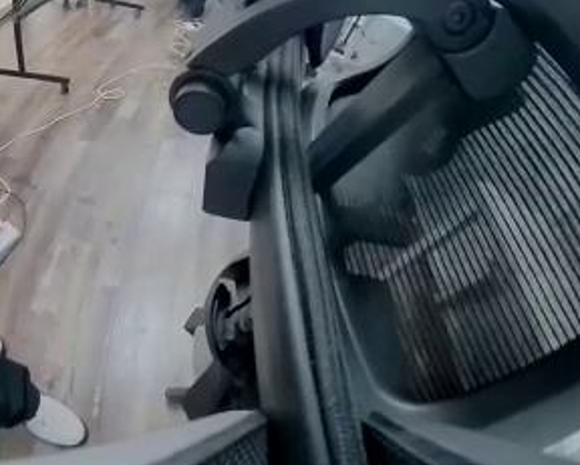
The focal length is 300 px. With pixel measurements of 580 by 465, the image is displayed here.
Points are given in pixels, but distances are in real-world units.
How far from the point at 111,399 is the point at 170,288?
418 mm

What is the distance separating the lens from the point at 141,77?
1696 millimetres

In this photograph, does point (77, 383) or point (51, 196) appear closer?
point (77, 383)

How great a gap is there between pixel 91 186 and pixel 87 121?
43.8cm

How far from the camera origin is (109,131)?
54.37 inches

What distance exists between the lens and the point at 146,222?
117.7cm

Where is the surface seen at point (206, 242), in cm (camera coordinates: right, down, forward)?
(-33.7, 3.8, 121.5)

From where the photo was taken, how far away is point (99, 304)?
944 millimetres

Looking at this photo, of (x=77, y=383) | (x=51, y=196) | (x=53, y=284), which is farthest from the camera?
(x=51, y=196)

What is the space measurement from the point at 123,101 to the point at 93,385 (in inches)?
55.48

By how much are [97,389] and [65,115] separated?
1312mm

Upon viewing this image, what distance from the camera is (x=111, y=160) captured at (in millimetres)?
1293

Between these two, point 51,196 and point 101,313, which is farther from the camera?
point 51,196

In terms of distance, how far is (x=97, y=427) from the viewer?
2.352 ft

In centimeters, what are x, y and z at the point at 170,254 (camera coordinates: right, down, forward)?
(-45.9, 7.9, 113.7)

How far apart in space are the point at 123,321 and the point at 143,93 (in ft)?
4.268

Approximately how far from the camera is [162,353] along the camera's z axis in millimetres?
915

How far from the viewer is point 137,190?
1249 mm

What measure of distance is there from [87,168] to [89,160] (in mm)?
52

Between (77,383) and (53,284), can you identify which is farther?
(53,284)

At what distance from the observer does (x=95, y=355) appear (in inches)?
33.33

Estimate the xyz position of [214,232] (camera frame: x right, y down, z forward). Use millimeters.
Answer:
(-313, -2, 1254)

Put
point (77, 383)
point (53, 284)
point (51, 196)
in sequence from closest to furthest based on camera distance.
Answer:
point (77, 383) < point (53, 284) < point (51, 196)
